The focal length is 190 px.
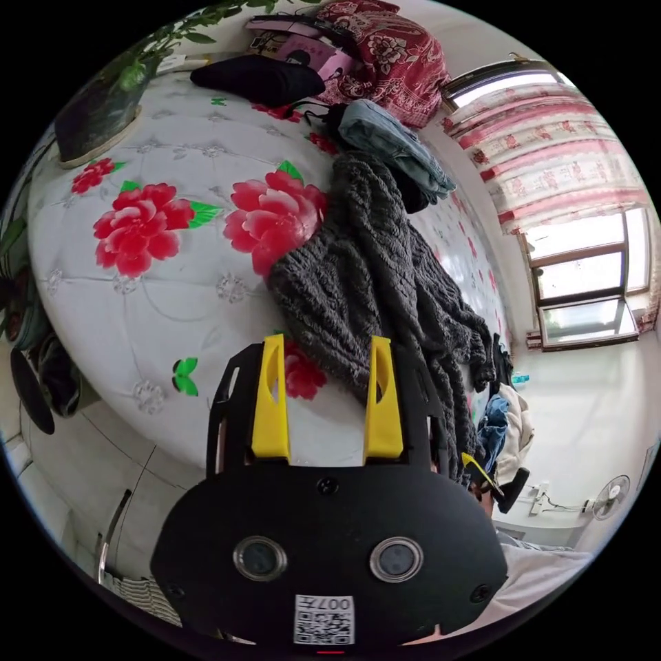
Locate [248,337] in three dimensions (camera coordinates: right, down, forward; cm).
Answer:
(-8.6, 0.1, 18.6)

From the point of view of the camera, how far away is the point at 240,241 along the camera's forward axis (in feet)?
0.623

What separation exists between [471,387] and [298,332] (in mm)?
694

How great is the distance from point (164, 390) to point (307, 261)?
194 mm

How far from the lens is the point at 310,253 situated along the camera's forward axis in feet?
0.689

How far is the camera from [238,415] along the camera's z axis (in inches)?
2.75

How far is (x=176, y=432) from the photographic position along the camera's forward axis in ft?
0.423

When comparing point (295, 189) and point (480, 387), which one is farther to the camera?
point (480, 387)

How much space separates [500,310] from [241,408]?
6.233ft

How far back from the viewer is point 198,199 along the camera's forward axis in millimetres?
160

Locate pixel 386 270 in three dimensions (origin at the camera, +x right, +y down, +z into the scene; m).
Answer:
(0.071, -0.087, 0.245)

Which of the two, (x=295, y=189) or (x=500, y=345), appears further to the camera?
(x=500, y=345)

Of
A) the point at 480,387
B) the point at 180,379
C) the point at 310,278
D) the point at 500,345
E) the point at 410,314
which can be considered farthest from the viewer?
the point at 500,345

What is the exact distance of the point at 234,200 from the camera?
0.186 meters

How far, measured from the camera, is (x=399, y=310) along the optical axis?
0.259m

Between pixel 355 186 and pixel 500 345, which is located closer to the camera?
pixel 355 186

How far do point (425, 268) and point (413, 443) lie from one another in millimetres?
414

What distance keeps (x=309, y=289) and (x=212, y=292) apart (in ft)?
0.325

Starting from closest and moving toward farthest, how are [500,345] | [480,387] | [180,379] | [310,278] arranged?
1. [180,379]
2. [310,278]
3. [480,387]
4. [500,345]

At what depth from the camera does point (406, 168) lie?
0.925 ft

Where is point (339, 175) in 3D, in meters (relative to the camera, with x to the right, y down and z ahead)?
(0.011, -0.266, 0.257)

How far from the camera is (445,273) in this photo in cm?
45.6

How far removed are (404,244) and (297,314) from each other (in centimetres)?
20.3
